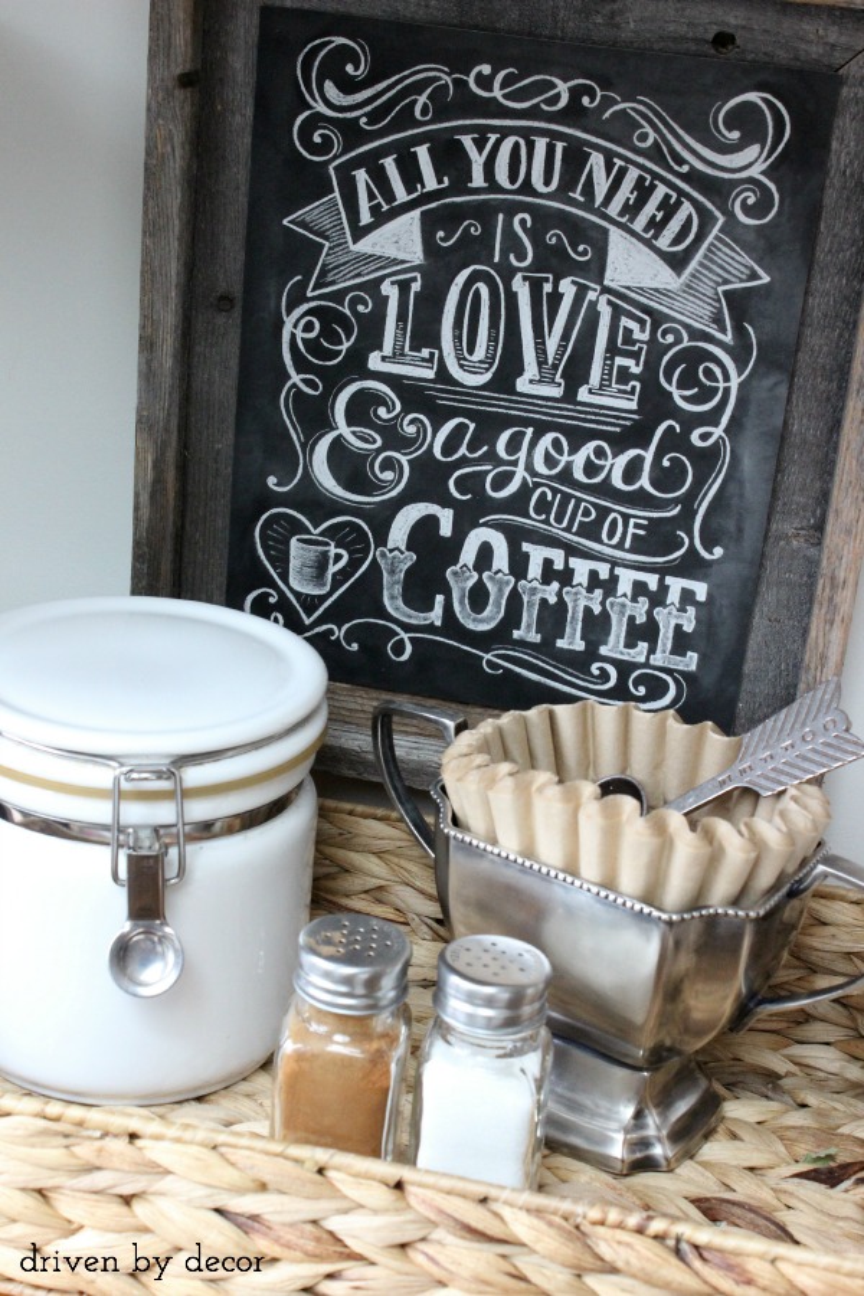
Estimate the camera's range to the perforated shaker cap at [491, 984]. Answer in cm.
~72.4 centimetres

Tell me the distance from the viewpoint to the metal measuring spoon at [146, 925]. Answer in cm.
~78.3 centimetres

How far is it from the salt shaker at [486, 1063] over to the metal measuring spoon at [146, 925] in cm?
~14.5 centimetres

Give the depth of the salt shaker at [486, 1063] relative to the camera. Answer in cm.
~74.9 centimetres

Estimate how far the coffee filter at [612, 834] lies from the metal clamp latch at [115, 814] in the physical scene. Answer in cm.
~19.3 centimetres

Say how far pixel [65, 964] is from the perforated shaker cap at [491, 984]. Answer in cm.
~18.0 centimetres

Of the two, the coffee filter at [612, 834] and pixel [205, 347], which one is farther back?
pixel [205, 347]

